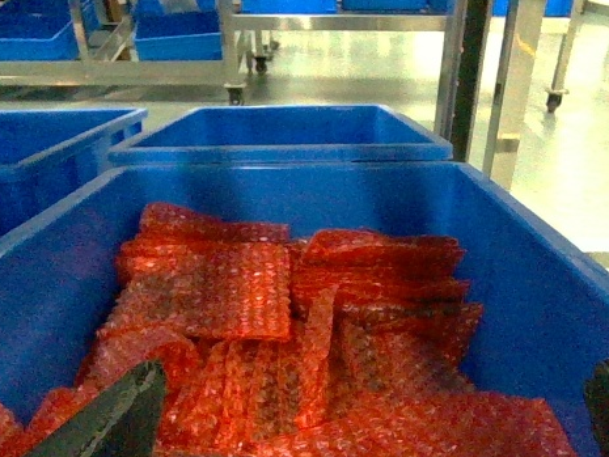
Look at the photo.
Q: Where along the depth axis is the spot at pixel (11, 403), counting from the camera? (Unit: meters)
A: 0.299 meters.
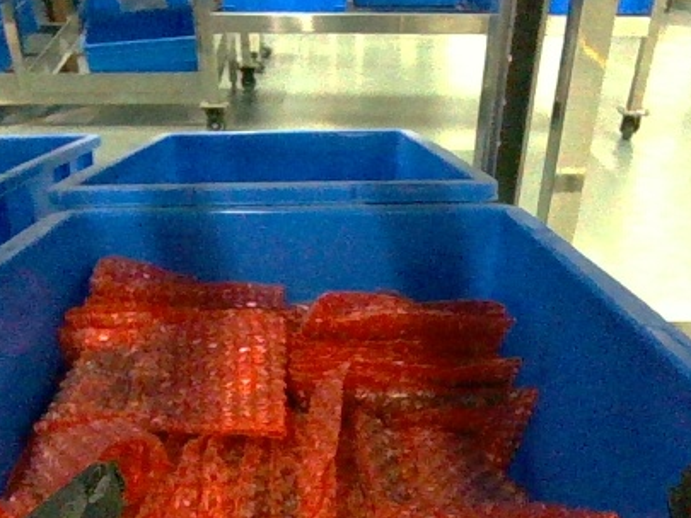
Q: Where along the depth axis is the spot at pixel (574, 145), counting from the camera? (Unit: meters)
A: 0.801 meters.
